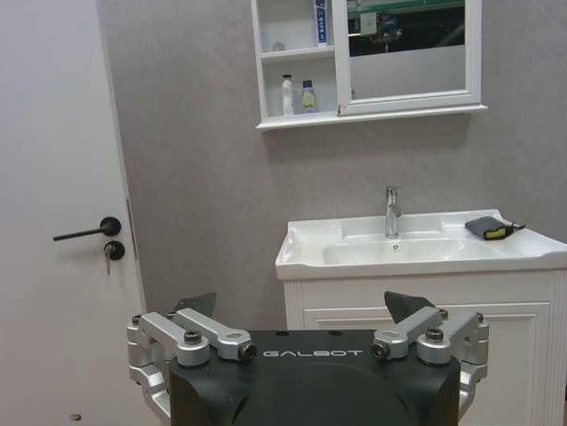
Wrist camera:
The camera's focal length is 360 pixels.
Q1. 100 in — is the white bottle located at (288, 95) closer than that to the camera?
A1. yes

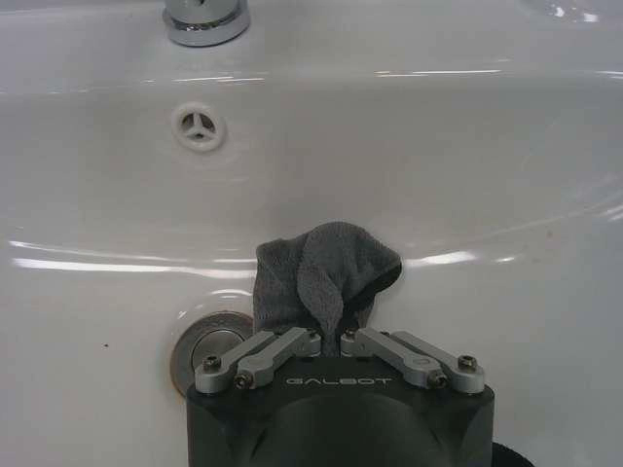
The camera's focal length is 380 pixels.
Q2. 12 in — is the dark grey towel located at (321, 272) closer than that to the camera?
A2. yes

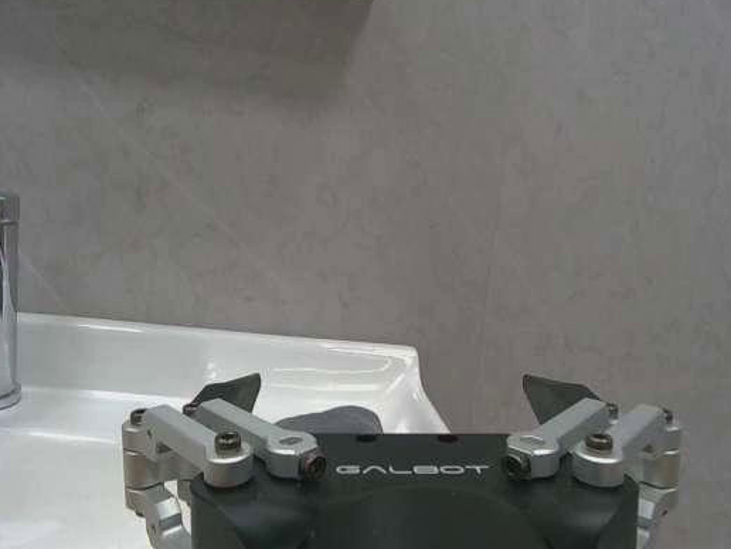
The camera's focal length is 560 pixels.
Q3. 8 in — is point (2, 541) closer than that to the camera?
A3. no

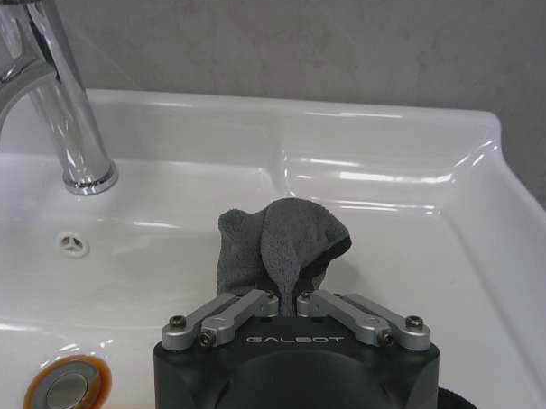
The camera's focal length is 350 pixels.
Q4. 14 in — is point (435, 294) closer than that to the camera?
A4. yes

